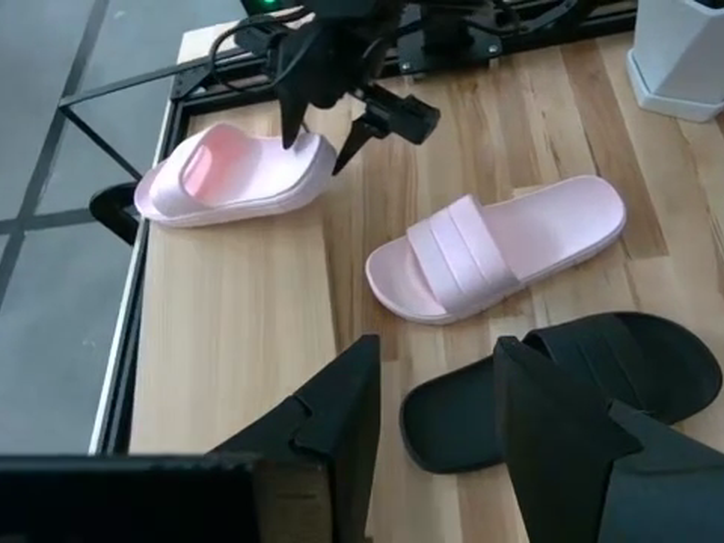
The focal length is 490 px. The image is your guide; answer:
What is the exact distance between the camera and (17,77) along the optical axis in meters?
2.624

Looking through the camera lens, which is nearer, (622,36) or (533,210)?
(533,210)

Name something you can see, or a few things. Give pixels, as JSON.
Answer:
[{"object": "slide", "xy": [230, 172]}]

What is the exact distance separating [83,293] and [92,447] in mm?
1538

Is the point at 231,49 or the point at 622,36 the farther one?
the point at 231,49

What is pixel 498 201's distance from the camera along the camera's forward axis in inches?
20.26

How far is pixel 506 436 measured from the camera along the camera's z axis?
0.092m

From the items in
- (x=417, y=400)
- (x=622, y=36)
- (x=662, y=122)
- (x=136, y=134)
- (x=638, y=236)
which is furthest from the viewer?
(x=136, y=134)

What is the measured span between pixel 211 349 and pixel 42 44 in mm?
2996

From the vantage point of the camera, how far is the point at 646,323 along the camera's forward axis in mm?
390

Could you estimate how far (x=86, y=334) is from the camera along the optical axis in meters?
1.756

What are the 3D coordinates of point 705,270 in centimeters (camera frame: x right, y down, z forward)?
(31.6, -0.1, 42.3)

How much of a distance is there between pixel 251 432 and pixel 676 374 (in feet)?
1.325

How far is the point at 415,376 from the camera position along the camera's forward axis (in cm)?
45.4

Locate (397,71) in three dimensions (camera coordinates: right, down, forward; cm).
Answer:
(4.7, -25.9, 63.3)

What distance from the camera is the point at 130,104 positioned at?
89.36 inches

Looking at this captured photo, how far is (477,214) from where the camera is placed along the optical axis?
43.8 cm

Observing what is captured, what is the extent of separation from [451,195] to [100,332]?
159.1cm
